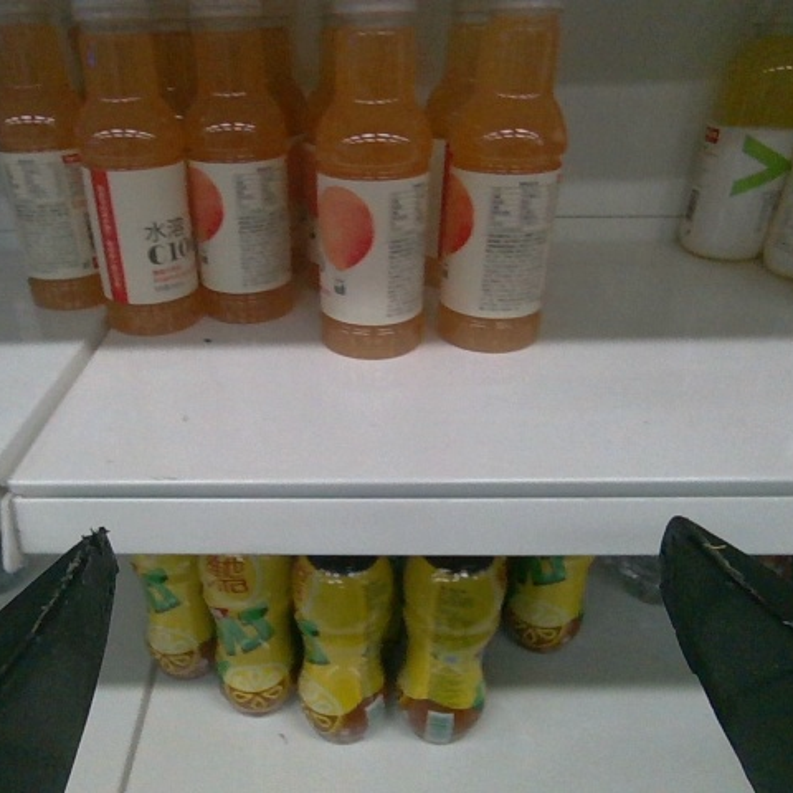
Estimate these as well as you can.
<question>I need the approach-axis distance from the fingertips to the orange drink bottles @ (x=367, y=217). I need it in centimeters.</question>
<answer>28.0 centimeters.</answer>
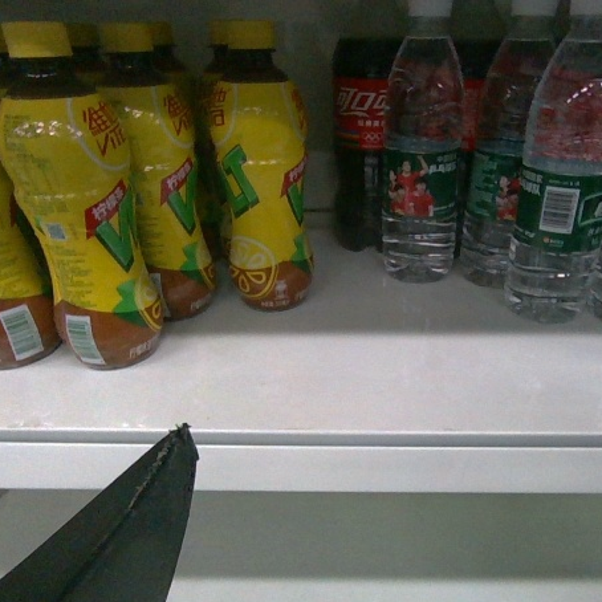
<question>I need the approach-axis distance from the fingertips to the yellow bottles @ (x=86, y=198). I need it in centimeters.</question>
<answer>22.0 centimeters.</answer>
